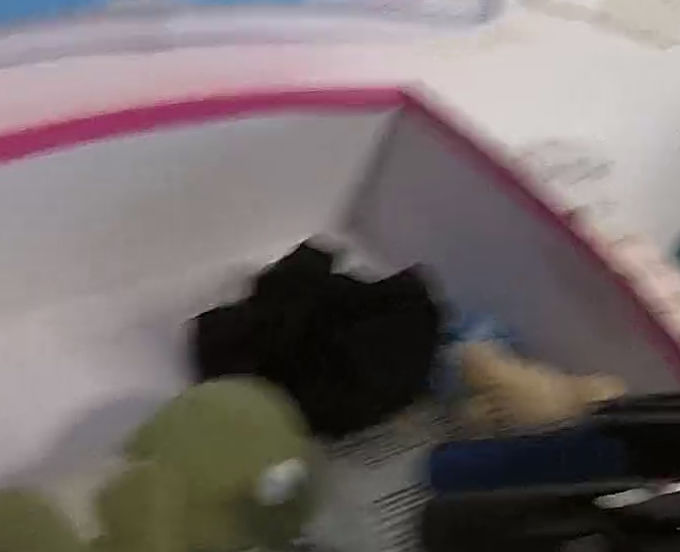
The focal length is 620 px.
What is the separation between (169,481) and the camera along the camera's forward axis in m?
0.16

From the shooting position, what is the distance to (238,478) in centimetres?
17.5

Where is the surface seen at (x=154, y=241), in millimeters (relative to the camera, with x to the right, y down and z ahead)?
(-92, -19, 305)

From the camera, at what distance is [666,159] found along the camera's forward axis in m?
0.67

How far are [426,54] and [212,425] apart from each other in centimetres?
28.6

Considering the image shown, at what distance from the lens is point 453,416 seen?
0.27 metres

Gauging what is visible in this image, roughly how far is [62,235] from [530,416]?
22.3 cm

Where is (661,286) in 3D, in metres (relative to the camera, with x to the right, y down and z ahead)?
(0.278, -0.008, 0.491)

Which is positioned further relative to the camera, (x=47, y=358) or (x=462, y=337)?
(x=462, y=337)

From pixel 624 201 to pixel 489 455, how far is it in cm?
60.5

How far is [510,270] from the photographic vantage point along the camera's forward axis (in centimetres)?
30.9

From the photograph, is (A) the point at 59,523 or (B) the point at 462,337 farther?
(B) the point at 462,337

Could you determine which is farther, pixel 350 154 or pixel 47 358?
pixel 350 154

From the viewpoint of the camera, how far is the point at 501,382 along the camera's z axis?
10.16 inches

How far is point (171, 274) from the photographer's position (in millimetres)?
325

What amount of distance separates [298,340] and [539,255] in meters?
0.13

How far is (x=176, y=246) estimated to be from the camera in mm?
318

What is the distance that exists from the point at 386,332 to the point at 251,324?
0.06 meters

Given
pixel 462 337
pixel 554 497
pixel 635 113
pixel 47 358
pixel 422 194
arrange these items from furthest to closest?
pixel 635 113, pixel 422 194, pixel 462 337, pixel 47 358, pixel 554 497

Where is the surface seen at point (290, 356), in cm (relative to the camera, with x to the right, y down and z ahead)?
(-2.0, 3.2, 24.7)

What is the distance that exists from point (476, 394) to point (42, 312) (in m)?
0.21

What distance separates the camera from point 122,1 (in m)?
0.25

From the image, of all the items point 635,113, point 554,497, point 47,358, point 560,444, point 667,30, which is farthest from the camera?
point 635,113
